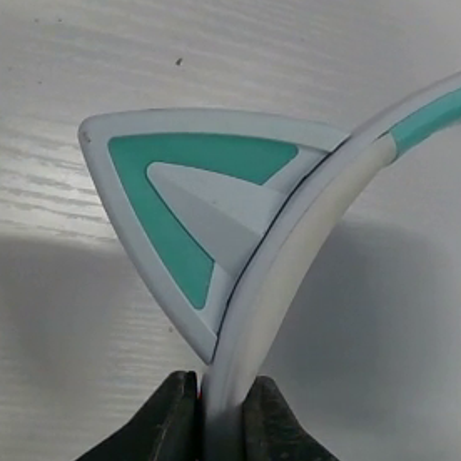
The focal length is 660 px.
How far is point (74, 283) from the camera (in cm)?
19.5
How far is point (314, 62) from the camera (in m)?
0.235
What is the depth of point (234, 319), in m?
0.123
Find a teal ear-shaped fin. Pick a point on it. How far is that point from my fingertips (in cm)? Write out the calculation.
Where the fingertips would meet: pixel (221, 386), depth: about 14.9 cm
Teal ear-shaped fin: pixel (196, 184), depth: about 12.0 cm
Ahead = object depth - fingertip depth = 12.0 - 14.9 = -2.9 cm
Right of the fingertips: about -0.3 cm
Down from the fingertips: about -4.0 cm
Straight-line distance = sqrt(ahead^2 + right^2 + down^2) = sqrt((-2.9)^2 + (-0.3)^2 + (-4.0)^2) = 4.9 cm
